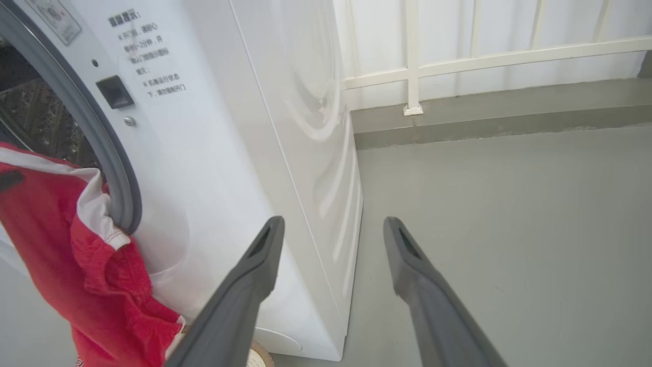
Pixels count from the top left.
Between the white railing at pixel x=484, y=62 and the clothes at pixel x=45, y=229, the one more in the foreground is the clothes.
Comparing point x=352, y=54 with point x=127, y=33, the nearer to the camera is point x=127, y=33.
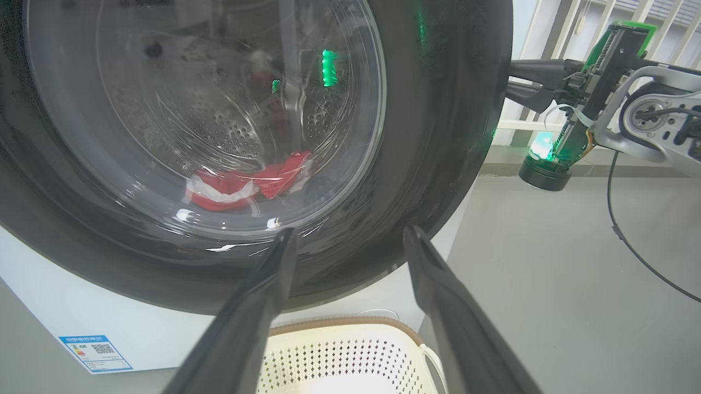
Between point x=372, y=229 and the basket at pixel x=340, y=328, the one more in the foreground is point x=372, y=229.
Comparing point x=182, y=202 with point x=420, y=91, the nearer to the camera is point x=420, y=91.
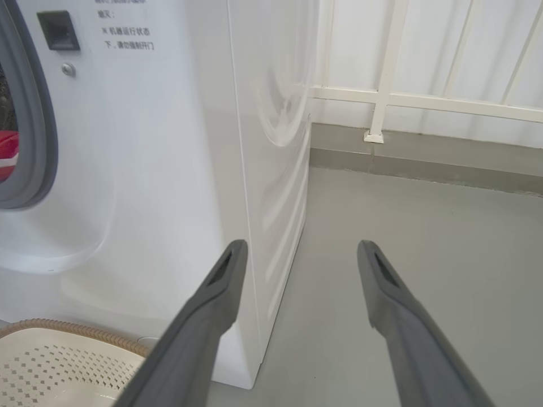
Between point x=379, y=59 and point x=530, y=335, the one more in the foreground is point x=530, y=335.
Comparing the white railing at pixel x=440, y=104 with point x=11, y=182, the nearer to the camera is point x=11, y=182.
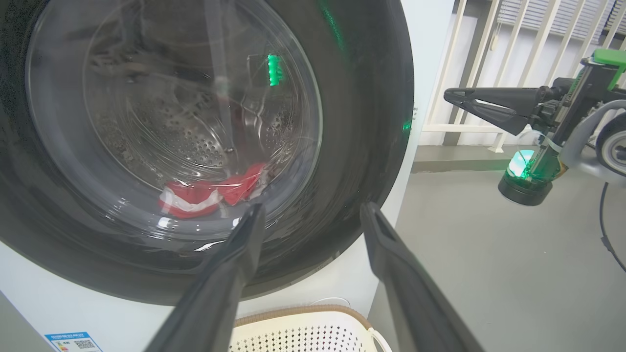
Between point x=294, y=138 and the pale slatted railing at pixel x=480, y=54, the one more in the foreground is point x=294, y=138.
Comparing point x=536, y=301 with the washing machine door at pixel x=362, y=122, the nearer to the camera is the washing machine door at pixel x=362, y=122.
